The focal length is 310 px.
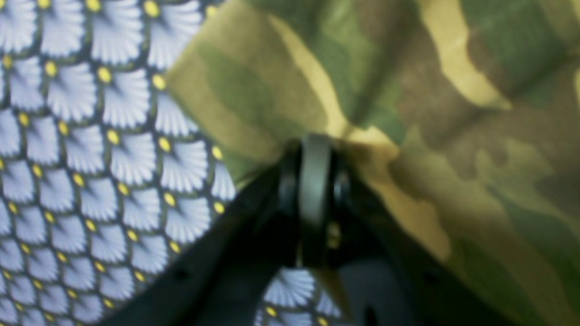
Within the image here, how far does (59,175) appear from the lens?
0.168m

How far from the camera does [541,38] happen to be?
3.53 inches

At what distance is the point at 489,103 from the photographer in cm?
10.0

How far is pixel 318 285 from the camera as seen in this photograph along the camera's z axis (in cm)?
14.1

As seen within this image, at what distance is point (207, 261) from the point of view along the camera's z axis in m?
0.067

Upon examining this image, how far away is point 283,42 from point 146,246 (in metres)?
0.126

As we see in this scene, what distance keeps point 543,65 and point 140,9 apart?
0.146 metres

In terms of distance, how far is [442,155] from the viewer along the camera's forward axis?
110 millimetres

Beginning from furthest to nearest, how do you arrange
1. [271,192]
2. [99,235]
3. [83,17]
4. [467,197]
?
[99,235]
[83,17]
[467,197]
[271,192]

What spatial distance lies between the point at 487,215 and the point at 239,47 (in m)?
0.112

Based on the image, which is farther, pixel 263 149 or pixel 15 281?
pixel 15 281

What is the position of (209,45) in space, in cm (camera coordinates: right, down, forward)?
(-2.9, -4.3, 11.8)

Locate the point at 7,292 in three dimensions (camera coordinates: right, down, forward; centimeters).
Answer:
(-19.9, 9.2, 22.0)

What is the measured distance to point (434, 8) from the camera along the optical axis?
0.098m

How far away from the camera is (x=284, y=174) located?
0.310 feet

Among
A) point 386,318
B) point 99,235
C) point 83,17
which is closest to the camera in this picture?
point 386,318

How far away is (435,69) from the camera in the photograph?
0.103 meters

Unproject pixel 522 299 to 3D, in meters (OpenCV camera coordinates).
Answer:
(0.090, 0.053, 0.111)

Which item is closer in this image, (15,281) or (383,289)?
(383,289)

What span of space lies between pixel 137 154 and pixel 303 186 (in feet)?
0.313

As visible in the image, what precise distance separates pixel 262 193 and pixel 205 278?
0.103 feet

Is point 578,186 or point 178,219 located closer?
point 578,186

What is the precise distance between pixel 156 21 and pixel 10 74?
8.8 cm
